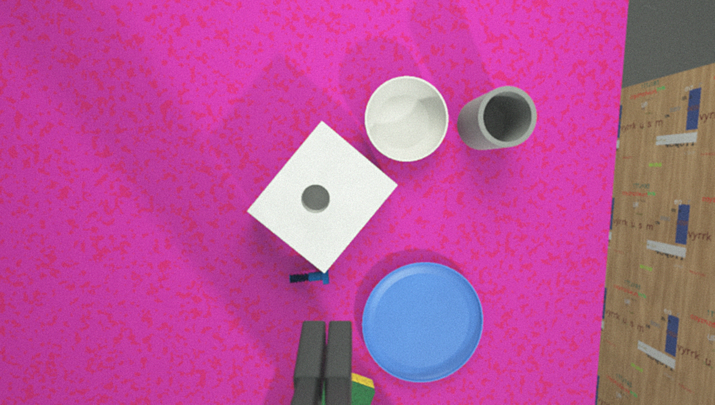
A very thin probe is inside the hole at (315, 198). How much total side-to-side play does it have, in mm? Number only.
28
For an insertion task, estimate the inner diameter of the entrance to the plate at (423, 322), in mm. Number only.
129
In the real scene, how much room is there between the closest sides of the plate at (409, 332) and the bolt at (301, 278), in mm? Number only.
45
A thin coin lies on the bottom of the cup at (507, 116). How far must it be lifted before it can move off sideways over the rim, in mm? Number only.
61
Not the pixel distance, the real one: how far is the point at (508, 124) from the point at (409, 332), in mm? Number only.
247
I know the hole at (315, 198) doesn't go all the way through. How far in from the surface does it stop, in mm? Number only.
34
